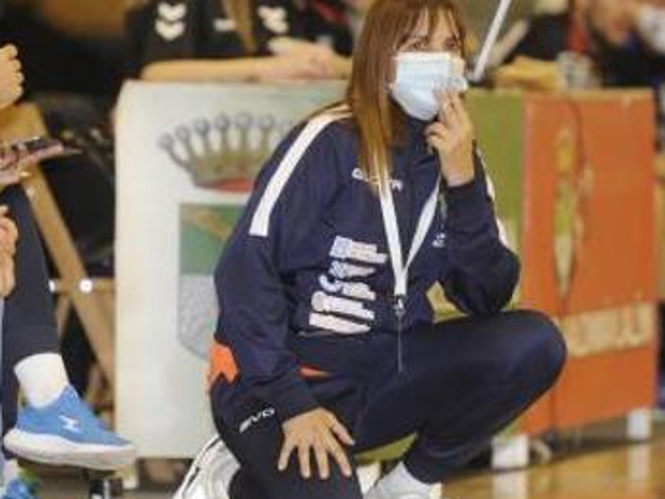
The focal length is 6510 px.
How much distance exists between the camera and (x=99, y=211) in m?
14.6

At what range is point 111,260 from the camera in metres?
14.4

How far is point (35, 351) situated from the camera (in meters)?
11.8

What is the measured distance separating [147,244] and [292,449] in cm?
238

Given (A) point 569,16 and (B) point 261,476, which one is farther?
(A) point 569,16

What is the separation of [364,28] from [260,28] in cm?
303

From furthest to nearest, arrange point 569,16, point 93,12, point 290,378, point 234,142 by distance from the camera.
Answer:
point 93,12
point 569,16
point 234,142
point 290,378

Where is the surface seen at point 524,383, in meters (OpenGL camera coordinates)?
(0.34, -0.24, -11.46)

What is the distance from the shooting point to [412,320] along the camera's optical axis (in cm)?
1153

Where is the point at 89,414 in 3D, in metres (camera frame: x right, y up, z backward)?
(-0.44, -0.30, -11.72)

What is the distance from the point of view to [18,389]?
1207 centimetres

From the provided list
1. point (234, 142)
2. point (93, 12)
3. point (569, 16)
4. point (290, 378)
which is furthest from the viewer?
point (93, 12)

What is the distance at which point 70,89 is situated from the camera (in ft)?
94.7

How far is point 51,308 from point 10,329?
205 mm

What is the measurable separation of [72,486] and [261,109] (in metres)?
0.94

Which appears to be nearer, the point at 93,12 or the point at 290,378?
the point at 290,378

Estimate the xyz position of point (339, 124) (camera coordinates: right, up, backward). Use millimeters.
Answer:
(12, 217, -11345)

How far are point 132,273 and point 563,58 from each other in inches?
111

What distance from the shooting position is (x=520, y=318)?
11560mm

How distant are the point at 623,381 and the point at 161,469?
2.26 metres

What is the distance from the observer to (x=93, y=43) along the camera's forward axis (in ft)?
105

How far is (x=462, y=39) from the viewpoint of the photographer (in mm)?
11446

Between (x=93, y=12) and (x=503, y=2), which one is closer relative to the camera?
(x=503, y=2)
